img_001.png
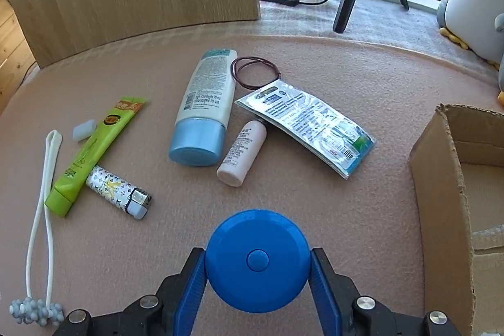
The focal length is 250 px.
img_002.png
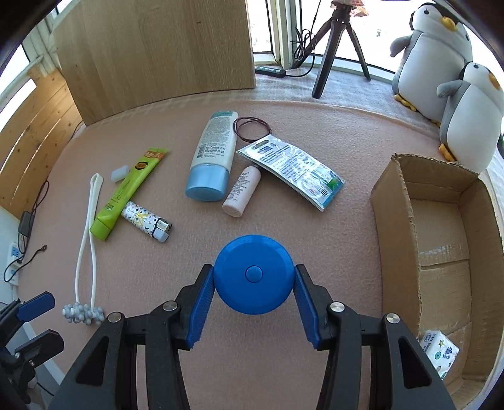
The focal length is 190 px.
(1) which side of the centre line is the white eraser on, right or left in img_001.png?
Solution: Left.
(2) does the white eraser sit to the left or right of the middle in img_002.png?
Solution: Left.
